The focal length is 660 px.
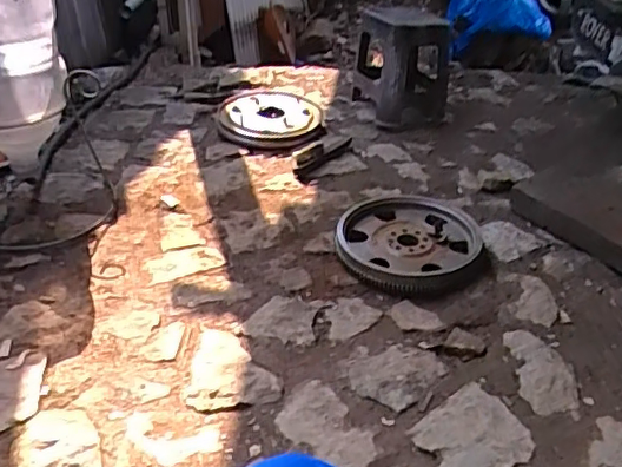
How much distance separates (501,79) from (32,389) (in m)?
1.726

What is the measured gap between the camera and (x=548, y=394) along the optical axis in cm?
112.7

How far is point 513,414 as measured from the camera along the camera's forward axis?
3.598 ft

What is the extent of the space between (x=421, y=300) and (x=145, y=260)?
1.937ft

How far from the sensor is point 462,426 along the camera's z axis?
106.0 centimetres

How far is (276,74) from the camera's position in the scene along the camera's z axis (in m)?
2.271

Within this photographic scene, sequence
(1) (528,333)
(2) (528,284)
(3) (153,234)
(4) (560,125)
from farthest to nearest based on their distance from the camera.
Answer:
1. (4) (560,125)
2. (3) (153,234)
3. (2) (528,284)
4. (1) (528,333)

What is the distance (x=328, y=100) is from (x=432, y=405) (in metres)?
1.311

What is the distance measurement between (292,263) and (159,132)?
0.694 meters

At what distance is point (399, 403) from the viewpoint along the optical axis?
1.110 m

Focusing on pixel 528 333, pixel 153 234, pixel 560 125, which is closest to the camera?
pixel 528 333

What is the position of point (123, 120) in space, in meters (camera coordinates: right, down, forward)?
(-0.553, -0.331, 1.951)

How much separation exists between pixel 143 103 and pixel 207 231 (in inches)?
27.98

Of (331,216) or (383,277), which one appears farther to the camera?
(331,216)

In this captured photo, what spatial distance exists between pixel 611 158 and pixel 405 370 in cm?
93.0

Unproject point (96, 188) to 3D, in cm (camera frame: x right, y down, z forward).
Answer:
(-53.3, -11.2, 164.4)

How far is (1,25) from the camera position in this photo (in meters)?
1.128

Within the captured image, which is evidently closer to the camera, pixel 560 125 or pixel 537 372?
pixel 537 372

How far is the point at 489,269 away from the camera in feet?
4.488

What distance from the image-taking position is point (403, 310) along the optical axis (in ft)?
4.241

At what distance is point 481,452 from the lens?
3.361ft

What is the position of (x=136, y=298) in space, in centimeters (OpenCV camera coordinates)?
(-34.8, 13.0, 131.8)

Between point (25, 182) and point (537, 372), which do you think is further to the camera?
point (25, 182)
